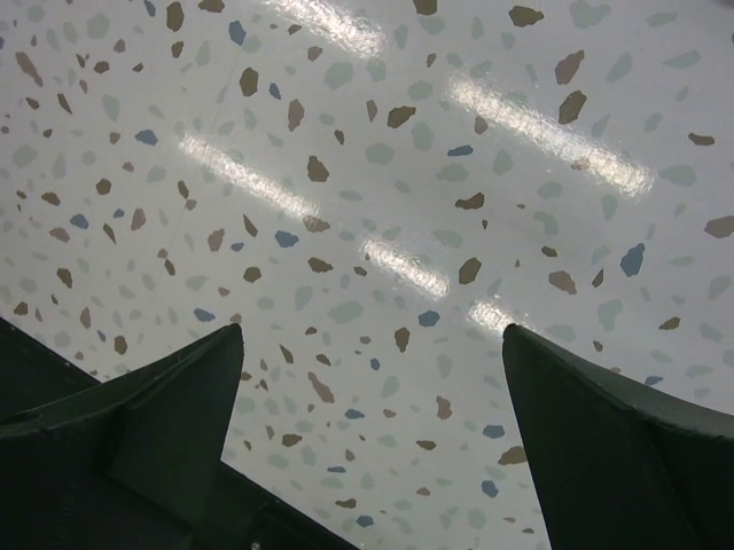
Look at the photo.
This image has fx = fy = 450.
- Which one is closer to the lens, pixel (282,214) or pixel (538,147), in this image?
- pixel (538,147)
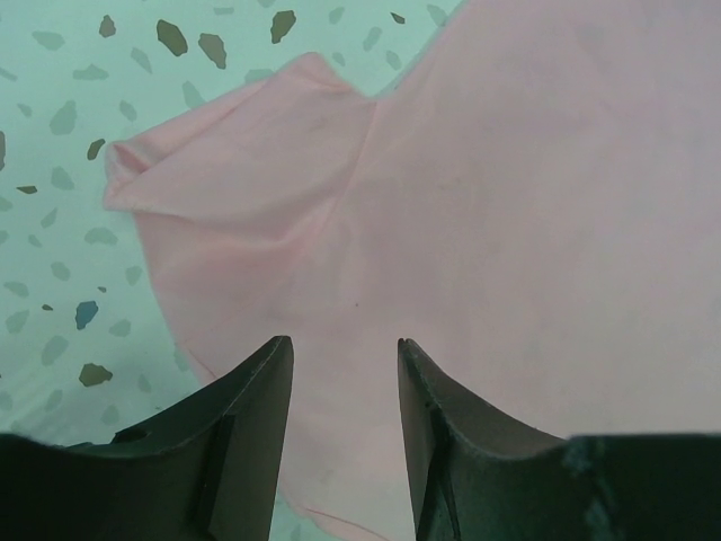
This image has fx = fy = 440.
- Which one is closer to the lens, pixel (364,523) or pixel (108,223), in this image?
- pixel (108,223)
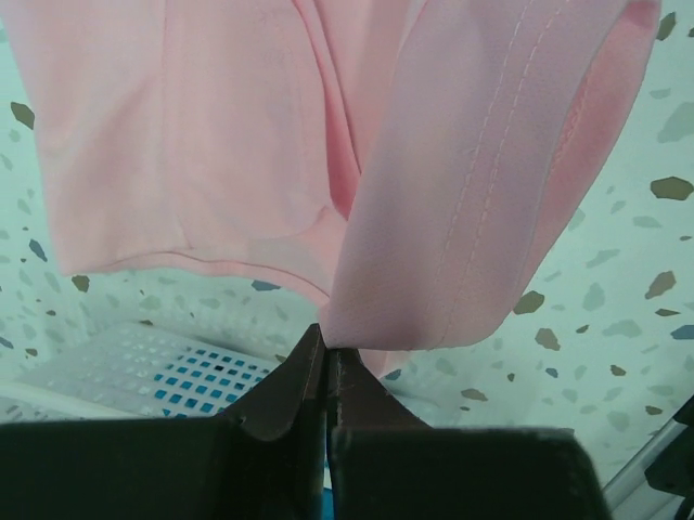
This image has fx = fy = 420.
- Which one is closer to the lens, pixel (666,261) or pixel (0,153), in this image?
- pixel (666,261)
